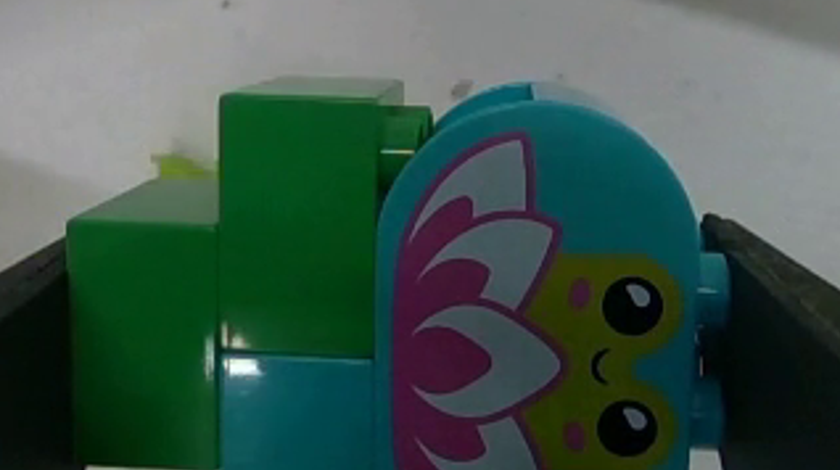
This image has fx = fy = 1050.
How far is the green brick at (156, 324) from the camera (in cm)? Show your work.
Real size ≈ 1.9 cm
Opposite edges: (72, 324), (217, 324)
Size in the image = 217 − 72 = 145 px
Distance from the camera = focal length × real size / size in the image = 1050 × 1.9 / 145 = 13.8 cm
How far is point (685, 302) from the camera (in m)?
0.122
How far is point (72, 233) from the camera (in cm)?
12.8
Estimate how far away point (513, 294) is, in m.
0.122
